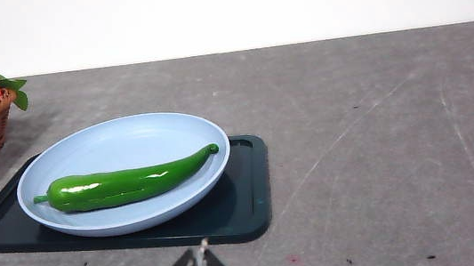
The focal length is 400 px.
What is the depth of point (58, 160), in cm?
41.9
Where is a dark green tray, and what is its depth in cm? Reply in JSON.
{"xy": [235, 212], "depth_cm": 33.5}
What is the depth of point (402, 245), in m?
0.281
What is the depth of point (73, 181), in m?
0.351
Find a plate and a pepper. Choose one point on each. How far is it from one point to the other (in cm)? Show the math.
Plate: pixel (143, 139), depth: about 45.3 cm
Pepper: pixel (84, 192), depth: about 34.6 cm
Difference across the image: about 6.8 cm
Depth difference = 45.3 - 34.6 = 10.7 cm
Distance = sqrt(difference across the image^2 + depth difference^2) = sqrt(6.8^2 + 10.7^2) = 12.7 cm
